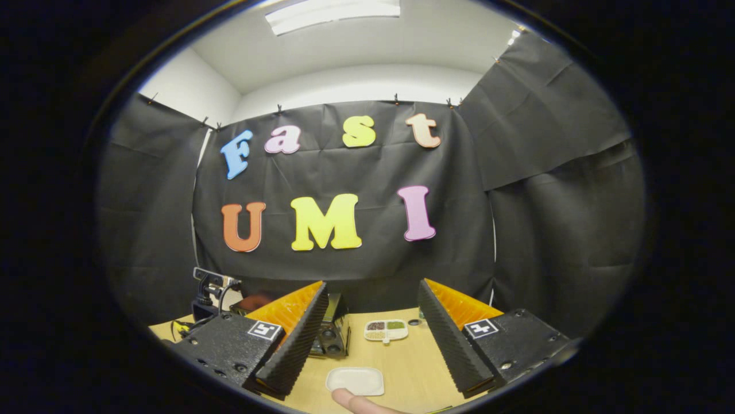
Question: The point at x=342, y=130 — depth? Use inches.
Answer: around 39.8 in

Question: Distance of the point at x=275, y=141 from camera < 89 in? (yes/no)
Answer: yes

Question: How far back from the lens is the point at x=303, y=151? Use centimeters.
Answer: around 97.0 cm

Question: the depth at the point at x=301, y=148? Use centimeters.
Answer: around 96.9 cm

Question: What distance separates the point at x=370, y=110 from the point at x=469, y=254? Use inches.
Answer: around 46.6 in

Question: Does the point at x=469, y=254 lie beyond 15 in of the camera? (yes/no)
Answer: yes

